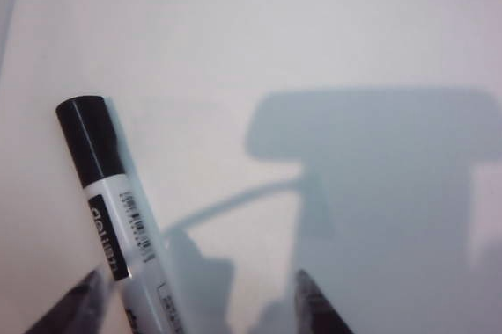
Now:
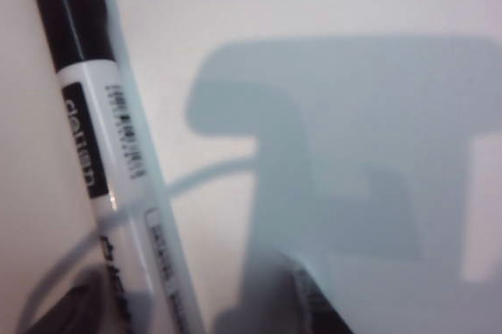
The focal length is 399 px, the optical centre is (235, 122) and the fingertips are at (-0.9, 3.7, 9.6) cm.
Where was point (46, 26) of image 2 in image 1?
[74, 156]
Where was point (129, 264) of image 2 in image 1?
[149, 328]
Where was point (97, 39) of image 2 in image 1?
[111, 160]
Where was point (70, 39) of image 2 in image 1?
[93, 163]
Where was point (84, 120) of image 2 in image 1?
[105, 222]
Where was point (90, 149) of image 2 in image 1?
[112, 243]
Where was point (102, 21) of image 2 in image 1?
[114, 145]
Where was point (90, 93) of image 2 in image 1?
[109, 200]
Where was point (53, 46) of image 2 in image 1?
[79, 170]
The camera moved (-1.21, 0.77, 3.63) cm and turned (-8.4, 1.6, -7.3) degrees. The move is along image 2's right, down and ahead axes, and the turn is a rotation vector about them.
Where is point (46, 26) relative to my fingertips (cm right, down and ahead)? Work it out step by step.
Match in image 1: (74, 156)
Lens distortion: small
Corrected for the turn = (74, 156) rotated by (8.4, -1.6, 7.3) degrees = (61, 76)
Disparity in y = 76 - 26 = 50 px
Pixels from centre = 76 - 122 = -46 px
Depth = (focal length × move down - pixels from centre × move ahead) / disparity = (399 × 0.77 - (-46) × 3.63) / 50 = (307.23 - (-166.98)) / 50 = 474.21 / 50 = 9.5 cm
Right of the camera = (x - centre x) × depth / focal length = (46 - 235) × 9.5 / 399 = -4.5 cm
Down from the camera = (y - centre y) × depth / focal length = (26 - 122) × 9.5 / 399 = -2.3 cm
From the fingertips = (right, down, depth) - fingertips = (-4.5, -2.3, 9.5) - (-0.9, 3.7, 9.6) = (-3.6, -6.0, -0.1) cm
Between the fingers? no
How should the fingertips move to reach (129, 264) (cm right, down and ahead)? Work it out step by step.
Match in image 1: (149, 328)
Lens distortion: small
Corrected for the turn = (149, 328) rotated by (8.4, -1.6, 7.3) degrees = (122, 248)
Disparity in y = 248 - 264 = -16 px
Pixels from centre = 248 - 122 = 126 px
Depth = (focal length × move down - pixels from centre × move ahead) / disparity = (399 × 0.77 - 126 × 3.63) / (-16) = (307.23 - 457.38) / (-16) = -150.15 / (-16) = 9.4 cm
Right of the camera = (x - centre x) × depth / focal length = (129 - 235) × 9.4 / 399 = -2.5 cm
Down from the camera = (y - centre y) × depth / focal length = (264 - 122) × 9.4 / 399 = 3.3 cm
From the fingertips = (right, down, depth) - fingertips = (-2.5, 3.3, 9.4) - (-0.9, 3.7, 9.6) = (-1.6, -0.4, -0.2) cm
Between the fingers? yes
